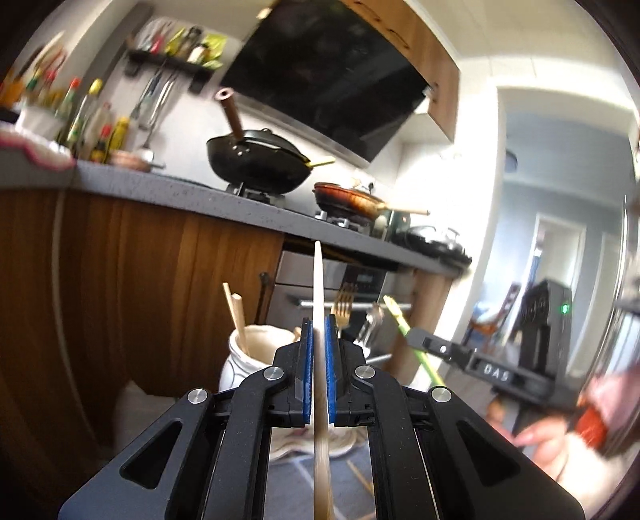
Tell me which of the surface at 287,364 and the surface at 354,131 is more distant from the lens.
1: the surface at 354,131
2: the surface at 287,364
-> 1
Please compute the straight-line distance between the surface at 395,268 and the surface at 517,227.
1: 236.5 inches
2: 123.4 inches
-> 2
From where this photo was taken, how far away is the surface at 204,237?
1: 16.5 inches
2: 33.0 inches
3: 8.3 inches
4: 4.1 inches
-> 1
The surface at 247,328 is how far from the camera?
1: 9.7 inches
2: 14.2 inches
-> 1
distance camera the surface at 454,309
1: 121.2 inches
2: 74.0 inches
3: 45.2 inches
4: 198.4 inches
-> 3
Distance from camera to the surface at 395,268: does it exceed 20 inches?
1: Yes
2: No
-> 1
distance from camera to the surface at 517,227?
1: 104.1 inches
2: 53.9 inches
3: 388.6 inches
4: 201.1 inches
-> 1
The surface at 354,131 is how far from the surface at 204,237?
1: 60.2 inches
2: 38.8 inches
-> 2
